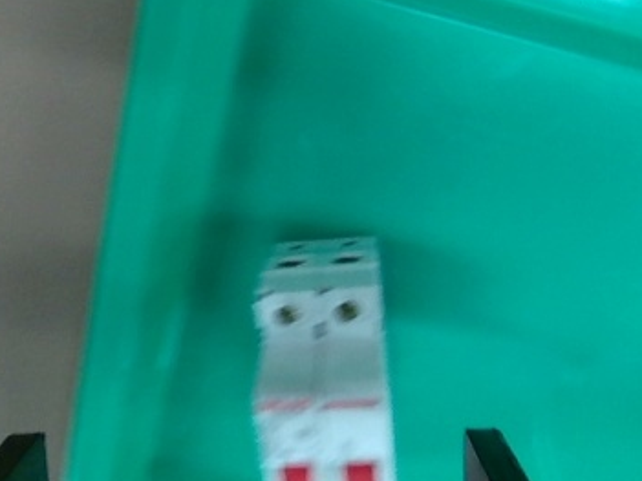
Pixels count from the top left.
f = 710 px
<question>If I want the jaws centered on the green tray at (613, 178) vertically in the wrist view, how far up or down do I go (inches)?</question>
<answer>2.1 up</answer>
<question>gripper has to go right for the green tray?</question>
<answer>Yes.</answer>
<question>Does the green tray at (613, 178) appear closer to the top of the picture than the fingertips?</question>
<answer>Yes.</answer>
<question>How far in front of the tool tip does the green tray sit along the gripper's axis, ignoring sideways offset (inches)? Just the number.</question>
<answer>2.6</answer>
